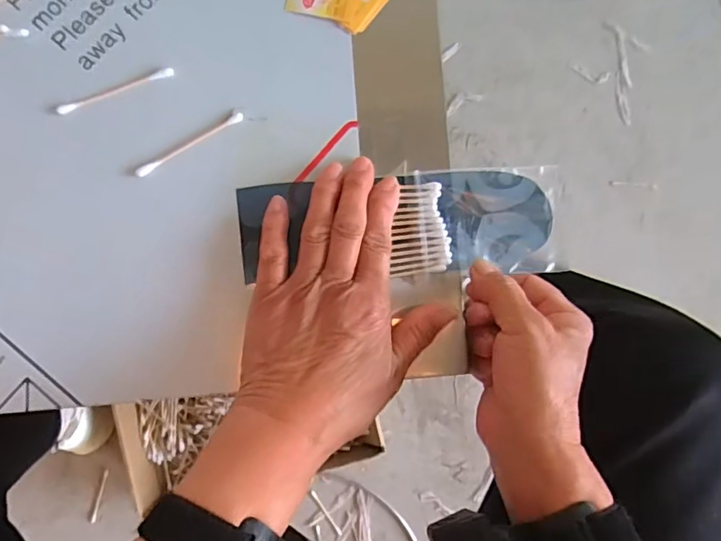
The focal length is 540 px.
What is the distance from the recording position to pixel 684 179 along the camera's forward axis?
841 millimetres

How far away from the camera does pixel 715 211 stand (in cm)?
82.8

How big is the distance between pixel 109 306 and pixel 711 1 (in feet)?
3.25

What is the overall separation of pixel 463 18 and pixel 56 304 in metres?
0.74

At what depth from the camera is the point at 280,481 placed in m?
0.26

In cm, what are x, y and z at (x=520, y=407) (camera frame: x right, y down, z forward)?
(8.2, 7.1, 27.7)

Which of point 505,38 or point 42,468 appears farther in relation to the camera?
point 505,38

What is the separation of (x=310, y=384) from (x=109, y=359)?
12.8 centimetres

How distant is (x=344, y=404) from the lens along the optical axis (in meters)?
0.28

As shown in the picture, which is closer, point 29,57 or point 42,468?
point 29,57

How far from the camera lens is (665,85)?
85.5 centimetres

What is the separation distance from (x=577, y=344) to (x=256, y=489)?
0.19 m

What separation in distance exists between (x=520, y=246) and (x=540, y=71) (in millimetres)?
626

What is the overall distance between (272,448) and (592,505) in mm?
155

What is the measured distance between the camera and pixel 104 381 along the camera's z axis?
316 millimetres

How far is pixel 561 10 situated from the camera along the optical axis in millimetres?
840

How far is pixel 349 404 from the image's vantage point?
11.14 inches

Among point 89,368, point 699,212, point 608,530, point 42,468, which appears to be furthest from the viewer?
point 699,212

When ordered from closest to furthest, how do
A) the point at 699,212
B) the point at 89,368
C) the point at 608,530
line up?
the point at 608,530, the point at 89,368, the point at 699,212

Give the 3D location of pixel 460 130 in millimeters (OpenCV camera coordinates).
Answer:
(153, -215, 829)

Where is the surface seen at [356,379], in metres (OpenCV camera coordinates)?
(-0.002, 0.058, 0.286)

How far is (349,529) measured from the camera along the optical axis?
0.75 meters

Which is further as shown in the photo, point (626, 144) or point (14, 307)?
point (626, 144)
